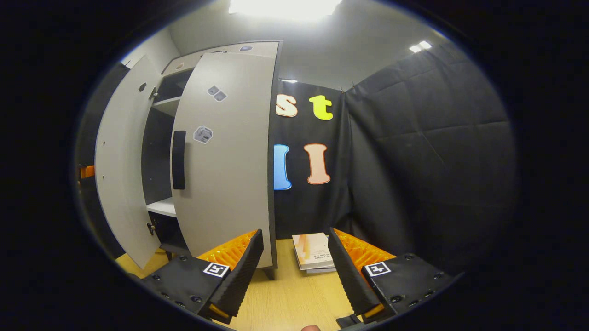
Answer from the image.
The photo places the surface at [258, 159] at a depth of 13.5 inches.
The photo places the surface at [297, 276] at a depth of 17.8 inches.
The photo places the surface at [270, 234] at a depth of 14.2 inches.
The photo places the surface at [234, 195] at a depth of 12.7 inches.
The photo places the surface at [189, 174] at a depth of 10.8 inches.
